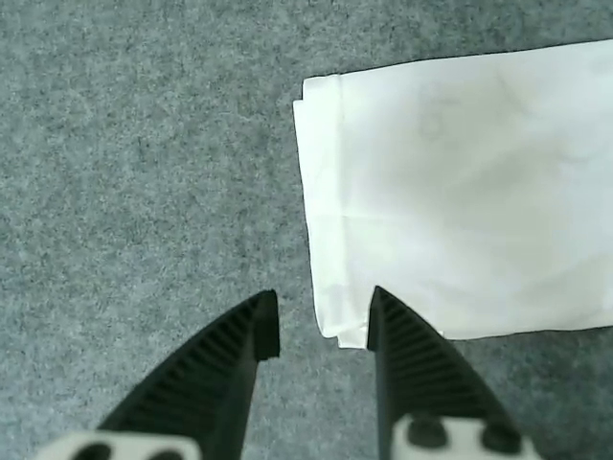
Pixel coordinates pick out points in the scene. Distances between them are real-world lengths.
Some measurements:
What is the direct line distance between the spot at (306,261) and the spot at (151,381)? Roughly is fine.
about 15 cm
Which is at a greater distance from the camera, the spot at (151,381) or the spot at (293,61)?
the spot at (293,61)
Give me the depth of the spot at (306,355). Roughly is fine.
about 24 cm
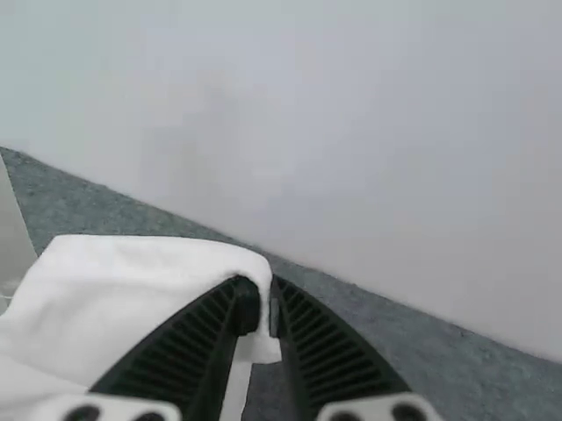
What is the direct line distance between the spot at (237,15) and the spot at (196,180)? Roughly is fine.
about 21 cm
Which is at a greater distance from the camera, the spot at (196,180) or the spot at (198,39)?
the spot at (196,180)
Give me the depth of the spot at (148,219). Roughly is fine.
about 49 cm
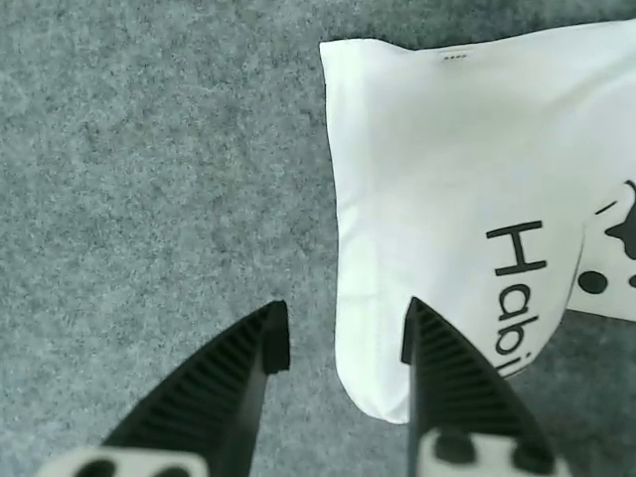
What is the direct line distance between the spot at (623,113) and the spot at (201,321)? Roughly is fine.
about 22 cm
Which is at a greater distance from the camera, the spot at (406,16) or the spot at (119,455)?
the spot at (406,16)
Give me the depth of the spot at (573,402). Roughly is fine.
about 21 cm
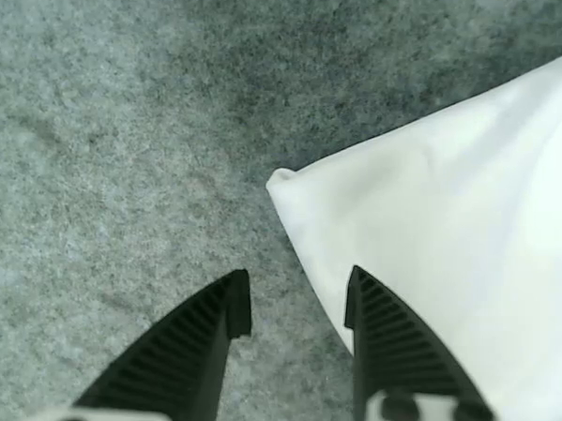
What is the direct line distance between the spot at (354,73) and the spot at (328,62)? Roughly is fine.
about 1 cm
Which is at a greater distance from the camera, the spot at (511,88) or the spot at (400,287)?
the spot at (400,287)
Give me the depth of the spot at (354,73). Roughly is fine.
about 15 cm
